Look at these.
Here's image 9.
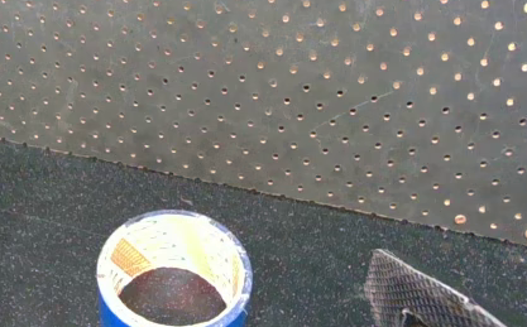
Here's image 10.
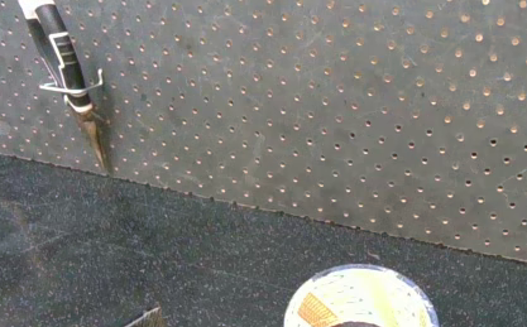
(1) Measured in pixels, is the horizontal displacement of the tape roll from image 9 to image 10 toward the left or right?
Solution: Right
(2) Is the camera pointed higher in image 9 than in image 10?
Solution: No
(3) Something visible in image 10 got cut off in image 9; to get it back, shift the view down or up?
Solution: Up
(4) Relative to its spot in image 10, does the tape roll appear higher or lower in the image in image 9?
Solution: Higher
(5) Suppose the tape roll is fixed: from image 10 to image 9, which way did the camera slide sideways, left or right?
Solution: Right
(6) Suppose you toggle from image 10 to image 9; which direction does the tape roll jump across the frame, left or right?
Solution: Left
